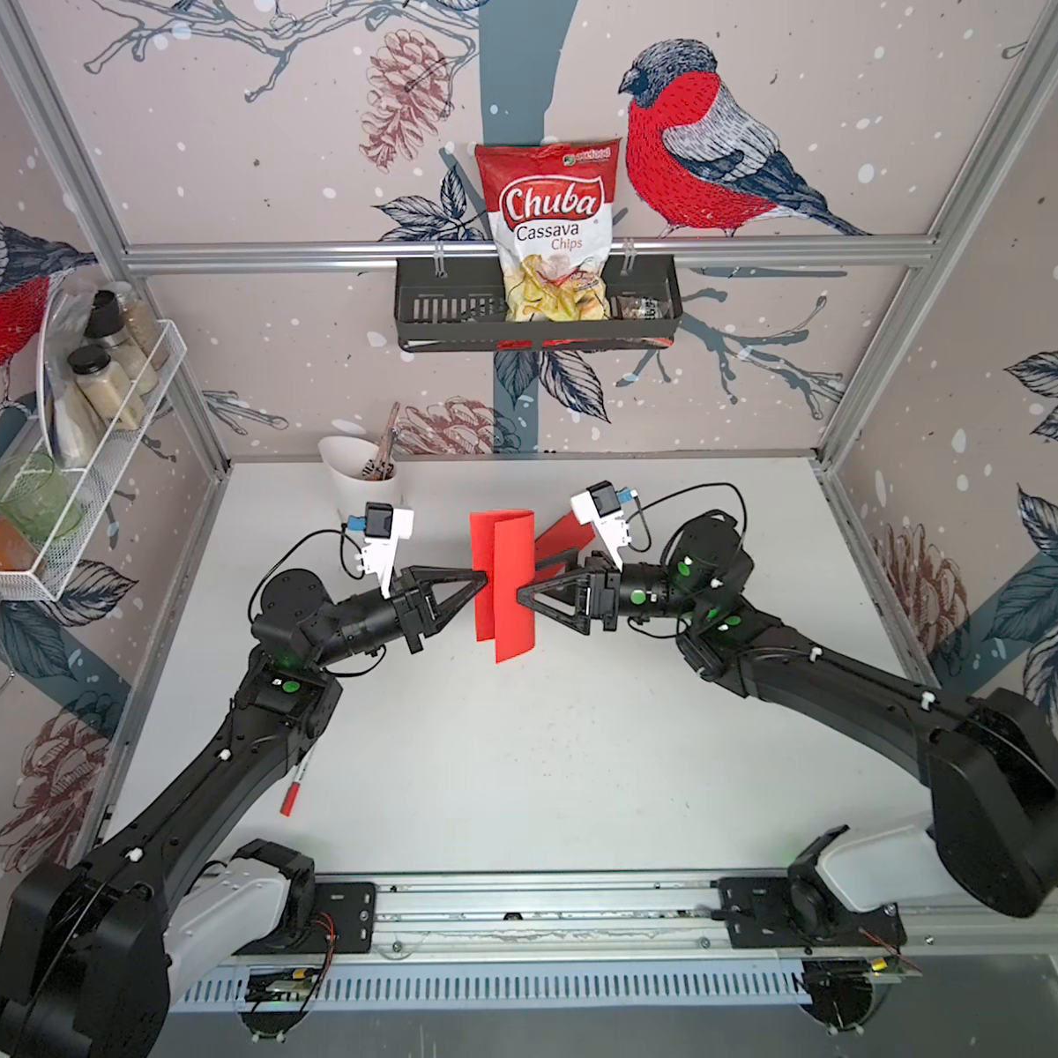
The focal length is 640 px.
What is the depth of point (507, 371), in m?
1.160
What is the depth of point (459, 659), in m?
0.965
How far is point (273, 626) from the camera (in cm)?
56.1
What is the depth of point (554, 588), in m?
0.635
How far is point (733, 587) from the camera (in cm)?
60.6
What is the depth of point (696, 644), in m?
0.636
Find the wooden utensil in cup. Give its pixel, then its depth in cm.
(376, 469), 111.1 cm
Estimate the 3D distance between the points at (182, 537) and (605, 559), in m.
0.837
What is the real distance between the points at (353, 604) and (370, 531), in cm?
7.9
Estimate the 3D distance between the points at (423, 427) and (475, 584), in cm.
61.6
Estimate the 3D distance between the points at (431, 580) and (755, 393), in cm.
83.3
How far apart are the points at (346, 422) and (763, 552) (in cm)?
78.9
